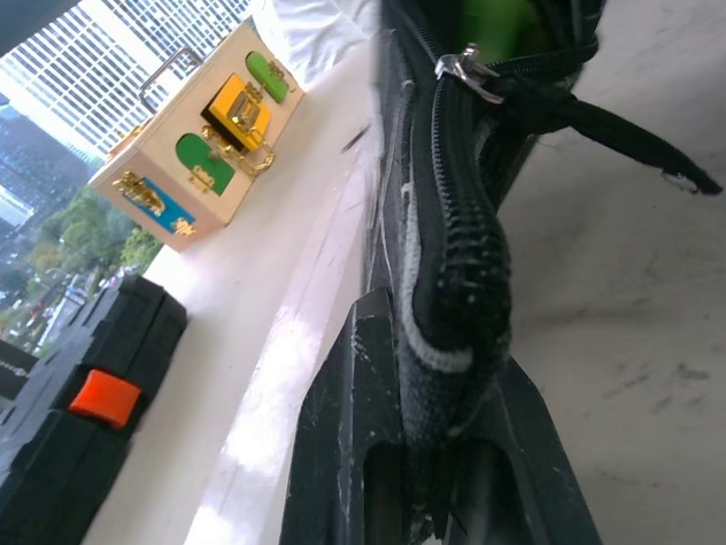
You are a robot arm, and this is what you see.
I'd like the distance from the camera to the point at (83, 509). Answer in cm. Leave out the unit.
=> 27.1
For the log: distance between the point at (625, 458) and the point at (83, 509)? Answer in cm. Leave out the unit.
=> 29.7
Say the depth of the point at (610, 263). Answer in cm. Leave out the unit.
=> 15.3
Say whether the point at (553, 265) is located less than 7 centimeters from the camera that shot this. (Y/N)
=> N
Now find how far the point at (199, 292) is from the point at (553, 265). Answer in cm. Leave out the unit.
=> 31.6
What's the range from the camera to the point at (199, 292)? Answer in cm. Leave out the unit.
=> 40.0
